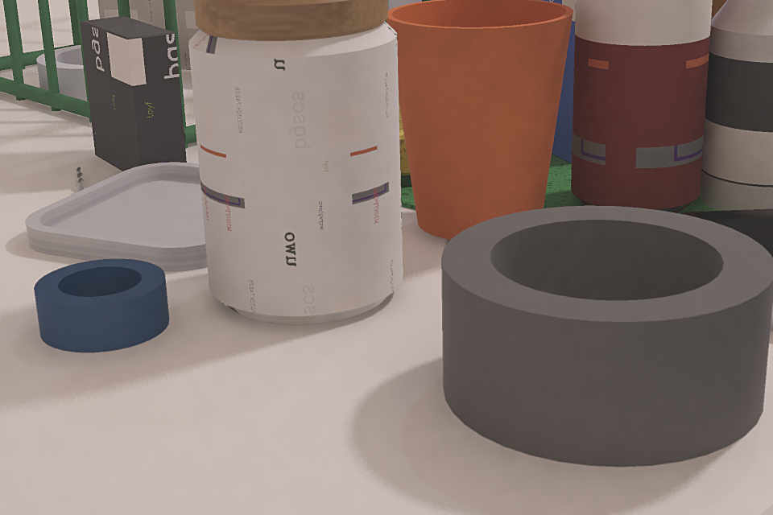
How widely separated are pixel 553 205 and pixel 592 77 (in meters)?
0.070

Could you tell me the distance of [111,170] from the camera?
0.694 m

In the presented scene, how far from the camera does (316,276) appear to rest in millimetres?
470

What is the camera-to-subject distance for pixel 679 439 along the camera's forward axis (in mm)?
373

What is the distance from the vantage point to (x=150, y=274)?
48.5 centimetres

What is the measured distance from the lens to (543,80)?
533mm

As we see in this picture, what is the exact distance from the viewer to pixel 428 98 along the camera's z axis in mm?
535

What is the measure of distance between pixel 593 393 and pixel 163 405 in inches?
5.84

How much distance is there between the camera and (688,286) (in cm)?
43.2

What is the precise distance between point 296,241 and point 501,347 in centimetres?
11.6

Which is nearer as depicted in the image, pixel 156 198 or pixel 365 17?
pixel 365 17

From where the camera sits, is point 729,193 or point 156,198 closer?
point 729,193

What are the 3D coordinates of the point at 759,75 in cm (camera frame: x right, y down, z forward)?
(16.9, -8.3, 55.8)

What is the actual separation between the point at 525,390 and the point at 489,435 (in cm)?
2.5

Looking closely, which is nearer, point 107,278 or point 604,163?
point 107,278

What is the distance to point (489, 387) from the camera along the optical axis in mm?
385

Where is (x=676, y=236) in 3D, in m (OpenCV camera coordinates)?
(0.102, -0.007, 0.431)
